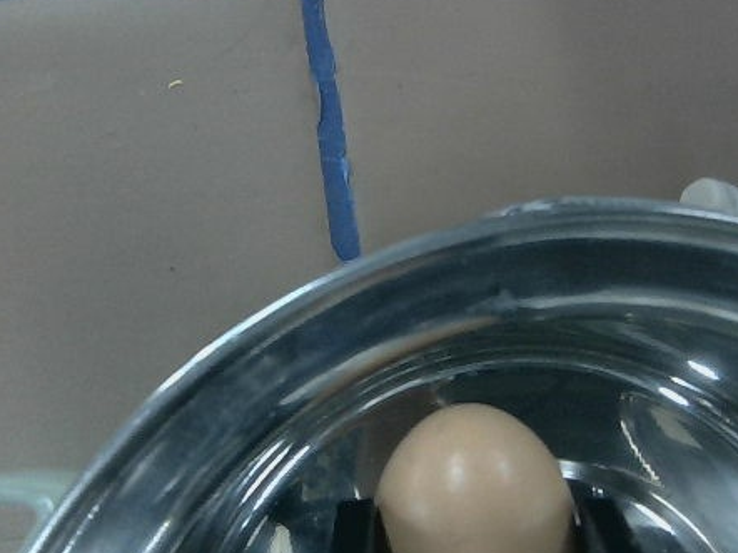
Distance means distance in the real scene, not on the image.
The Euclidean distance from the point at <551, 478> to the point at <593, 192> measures 15.4 centimeters.
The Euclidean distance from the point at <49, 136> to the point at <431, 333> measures 19.1 centimeters.
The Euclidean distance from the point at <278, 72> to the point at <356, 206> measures 5.8 centimeters.
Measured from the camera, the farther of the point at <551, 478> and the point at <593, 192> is the point at <593, 192>.
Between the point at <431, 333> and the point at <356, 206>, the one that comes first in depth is the point at <431, 333>.
